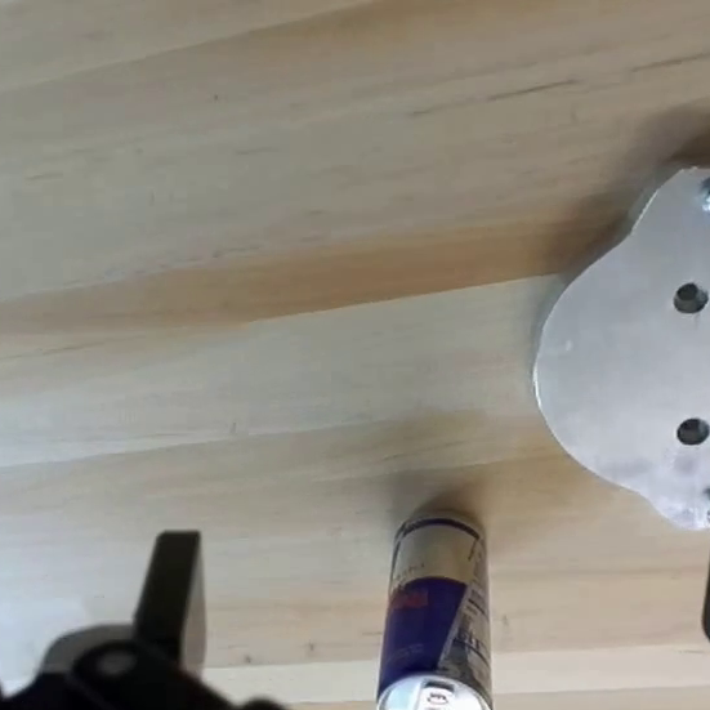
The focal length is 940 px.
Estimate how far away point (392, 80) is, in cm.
41.8
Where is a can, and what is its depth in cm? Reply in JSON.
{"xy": [438, 659], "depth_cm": 42.2}
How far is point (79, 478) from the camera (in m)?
0.56
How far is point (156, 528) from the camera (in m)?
0.57
